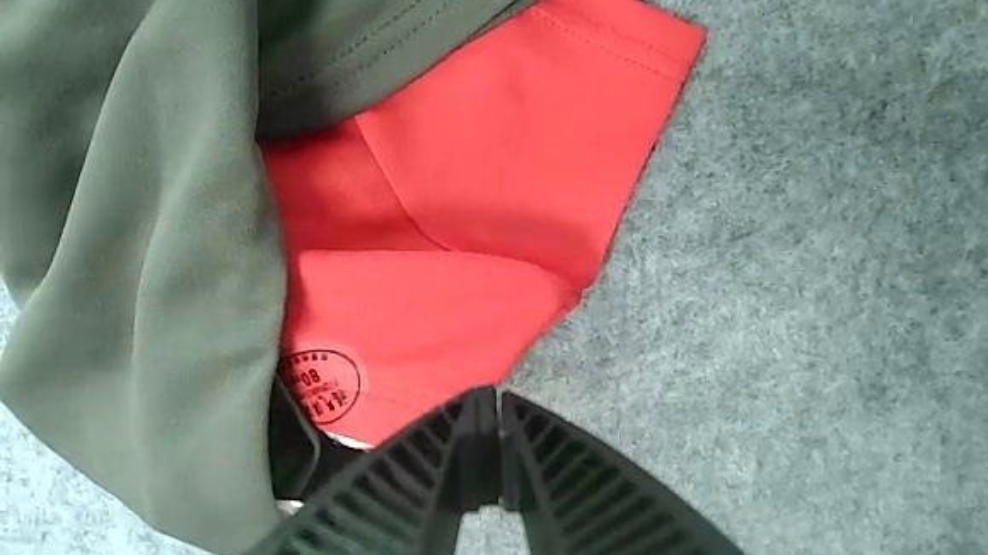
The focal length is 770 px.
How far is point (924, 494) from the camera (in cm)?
24.2
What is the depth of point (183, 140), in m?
0.20
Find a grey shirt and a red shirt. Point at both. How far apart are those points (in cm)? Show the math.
Grey shirt: at (156, 122), depth ≈ 20.1 cm
Red shirt: at (497, 192), depth ≈ 23.8 cm
Offset across the image ≈ 8.8 cm
Depth offset = 23.8 - 20.1 = 3.7 cm
Total distance = sqrt(offset across the image^2 + depth offset^2) = sqrt(8.8^2 + 3.7^2) = 9.5 cm
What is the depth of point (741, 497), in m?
0.25
